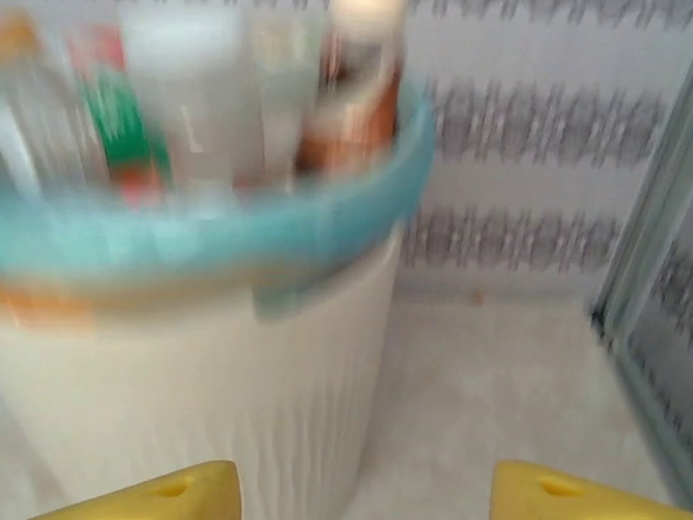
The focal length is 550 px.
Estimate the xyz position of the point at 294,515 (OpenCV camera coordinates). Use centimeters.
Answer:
(-3.3, 16.2, 34.3)

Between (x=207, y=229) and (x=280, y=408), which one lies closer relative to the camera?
(x=207, y=229)

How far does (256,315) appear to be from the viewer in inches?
8.45

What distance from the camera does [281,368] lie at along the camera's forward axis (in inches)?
9.58

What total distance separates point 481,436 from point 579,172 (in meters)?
0.29

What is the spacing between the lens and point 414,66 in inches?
19.88

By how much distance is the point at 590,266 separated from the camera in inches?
24.60

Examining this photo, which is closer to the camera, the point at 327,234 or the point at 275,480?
the point at 327,234

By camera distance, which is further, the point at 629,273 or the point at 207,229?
the point at 629,273

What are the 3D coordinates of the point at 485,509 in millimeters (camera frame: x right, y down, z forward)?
(109, 196, 421)

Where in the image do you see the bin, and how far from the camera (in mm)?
(196, 358), 217 mm

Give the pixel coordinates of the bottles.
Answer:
(203, 92)

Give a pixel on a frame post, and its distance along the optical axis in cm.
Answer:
(678,162), 52.6 cm

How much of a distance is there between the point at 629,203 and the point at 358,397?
420 millimetres

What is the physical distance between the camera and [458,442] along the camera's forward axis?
47.3 centimetres

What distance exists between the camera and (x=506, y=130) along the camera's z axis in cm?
53.7

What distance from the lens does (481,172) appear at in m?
0.56

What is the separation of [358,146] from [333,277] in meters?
0.06

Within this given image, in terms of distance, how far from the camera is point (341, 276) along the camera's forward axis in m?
0.23
